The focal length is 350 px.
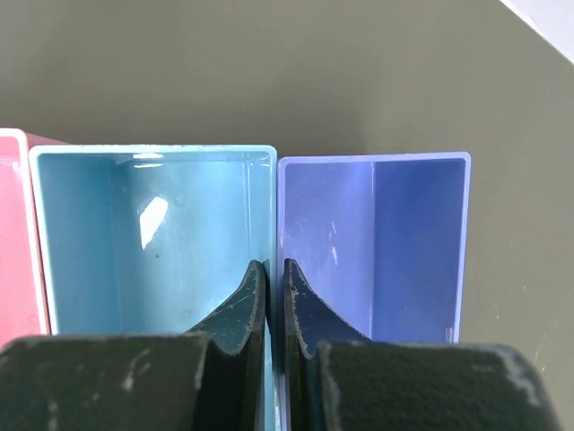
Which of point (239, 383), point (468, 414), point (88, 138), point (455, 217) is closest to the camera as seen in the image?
point (468, 414)

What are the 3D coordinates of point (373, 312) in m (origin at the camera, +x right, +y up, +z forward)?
(0.052, -0.057, 0.211)

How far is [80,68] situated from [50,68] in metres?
0.013

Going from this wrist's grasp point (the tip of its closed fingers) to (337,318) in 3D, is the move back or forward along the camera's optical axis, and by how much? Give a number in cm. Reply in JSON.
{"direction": "back", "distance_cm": 6.3}

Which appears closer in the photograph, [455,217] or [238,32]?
[455,217]

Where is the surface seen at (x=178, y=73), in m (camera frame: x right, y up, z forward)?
(-0.055, 0.073, 0.176)

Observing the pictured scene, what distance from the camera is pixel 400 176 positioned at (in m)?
0.177

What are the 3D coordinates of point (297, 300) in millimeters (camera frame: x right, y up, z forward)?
(3, -23, 98)

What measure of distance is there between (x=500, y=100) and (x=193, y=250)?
0.694 ft

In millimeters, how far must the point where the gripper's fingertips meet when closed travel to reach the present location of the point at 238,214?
44

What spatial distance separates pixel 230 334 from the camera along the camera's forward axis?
74 mm

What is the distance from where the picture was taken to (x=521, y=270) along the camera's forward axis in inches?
9.56

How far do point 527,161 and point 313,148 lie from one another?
5.96 inches

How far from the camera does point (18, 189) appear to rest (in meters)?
0.165

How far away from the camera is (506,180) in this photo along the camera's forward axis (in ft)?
0.758

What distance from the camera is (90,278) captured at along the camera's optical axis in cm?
14.4

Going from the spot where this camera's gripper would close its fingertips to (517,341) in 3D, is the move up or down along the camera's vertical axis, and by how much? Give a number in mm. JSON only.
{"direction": "down", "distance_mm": 68}

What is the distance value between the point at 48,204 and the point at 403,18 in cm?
20.3

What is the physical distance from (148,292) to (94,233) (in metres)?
0.046

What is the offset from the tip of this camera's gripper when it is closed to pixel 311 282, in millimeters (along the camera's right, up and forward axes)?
(18, -16, 50)

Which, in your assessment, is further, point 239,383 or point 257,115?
point 257,115

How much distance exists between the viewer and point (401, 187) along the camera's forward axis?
0.177 metres

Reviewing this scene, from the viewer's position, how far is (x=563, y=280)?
25.3cm

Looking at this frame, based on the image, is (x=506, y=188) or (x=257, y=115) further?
(x=506, y=188)

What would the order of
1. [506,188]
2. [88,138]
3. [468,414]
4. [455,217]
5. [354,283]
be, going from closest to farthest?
[468,414] < [455,217] < [88,138] < [354,283] < [506,188]

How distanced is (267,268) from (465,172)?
84 mm

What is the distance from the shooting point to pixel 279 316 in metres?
0.089
